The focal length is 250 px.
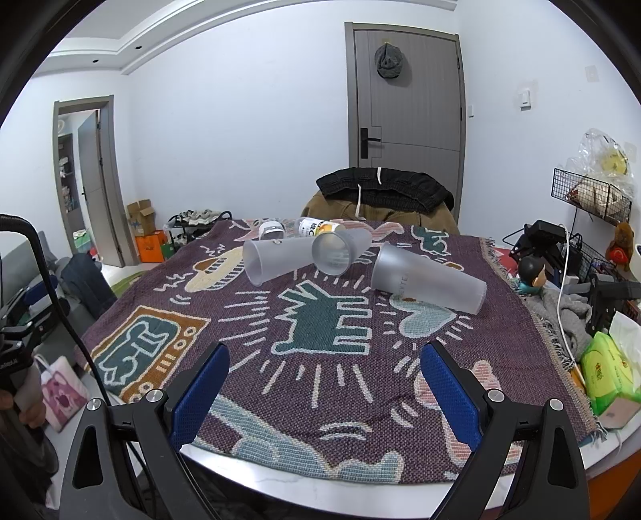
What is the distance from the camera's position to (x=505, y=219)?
1018 mm

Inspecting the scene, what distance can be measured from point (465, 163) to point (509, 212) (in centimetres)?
75.0

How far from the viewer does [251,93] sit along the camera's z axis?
150.8cm

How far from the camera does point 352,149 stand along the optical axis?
1.65 meters

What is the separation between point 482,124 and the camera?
111.6 cm

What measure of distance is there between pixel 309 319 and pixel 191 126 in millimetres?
2247

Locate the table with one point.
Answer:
(401, 494)

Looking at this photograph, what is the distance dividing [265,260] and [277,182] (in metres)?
1.65

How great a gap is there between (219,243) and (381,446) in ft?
2.06

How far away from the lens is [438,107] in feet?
4.46

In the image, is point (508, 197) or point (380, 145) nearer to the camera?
point (508, 197)

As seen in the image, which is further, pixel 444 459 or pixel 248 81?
pixel 248 81

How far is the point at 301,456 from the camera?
0.599ft

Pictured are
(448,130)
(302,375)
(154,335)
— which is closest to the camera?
(302,375)

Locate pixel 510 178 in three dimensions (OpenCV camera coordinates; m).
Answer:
(0.946, -0.490, 0.917)

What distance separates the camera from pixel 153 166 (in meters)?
1.91

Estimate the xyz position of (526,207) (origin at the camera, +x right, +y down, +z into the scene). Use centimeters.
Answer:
(91.8, -30.6, 81.2)

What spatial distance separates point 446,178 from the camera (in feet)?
5.33
